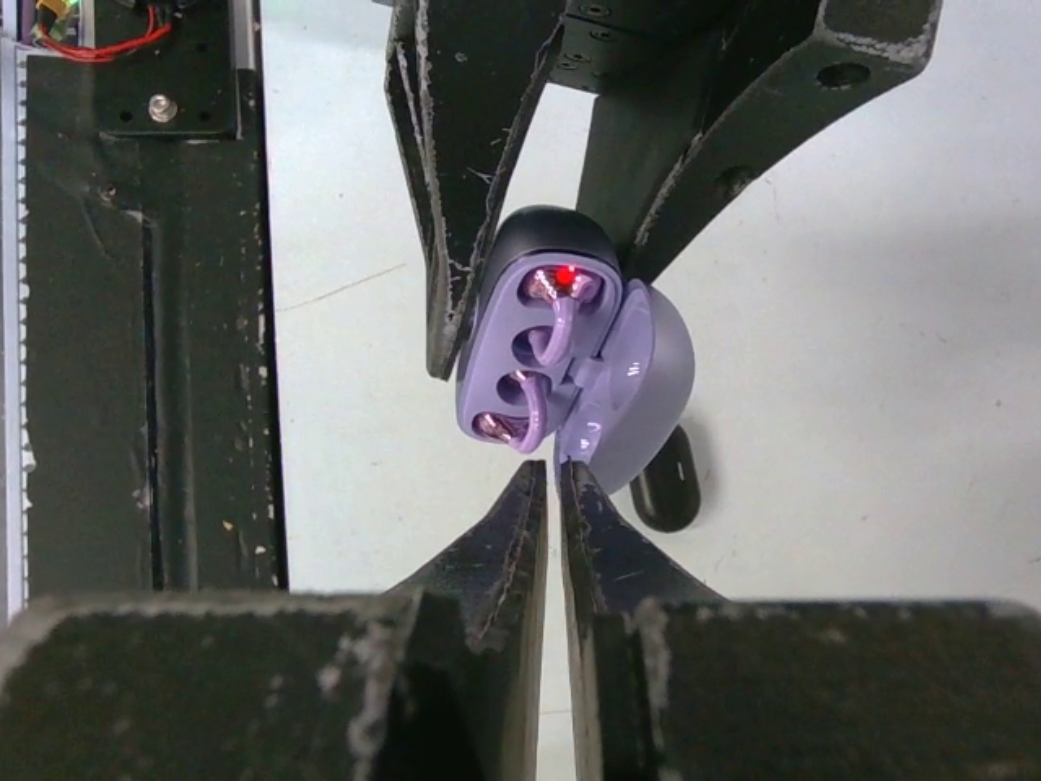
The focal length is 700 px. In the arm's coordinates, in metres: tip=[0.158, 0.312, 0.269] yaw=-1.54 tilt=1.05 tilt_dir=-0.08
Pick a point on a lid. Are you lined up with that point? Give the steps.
Lid: pixel (638, 378)
Going straight down, the gripper lands at: (472, 490)
Offset right in the image: about 0.015 m
Offset up in the image: about 0.018 m
Image right, in the arm's axes = (cos(yaw), sin(yaw)) = (cos(-1.54), sin(-1.54)) = (0.031, -1.000)
Image up, in the arm's axes = (-sin(yaw), cos(yaw)) = (1.000, 0.031)
Move = offset right * image right + offset up * image up = 0.015 * (0.031, -1.000) + 0.018 * (1.000, 0.031) = (0.018, -0.014) m
Target = tip + move = (0.158, 0.312) + (0.018, -0.014) = (0.176, 0.298) m
Distance to move = sqrt(0.018^2 + (-0.014)^2) = 0.023 m
Lined up (within 0.02 m)? 0.023 >= 0.02, so no
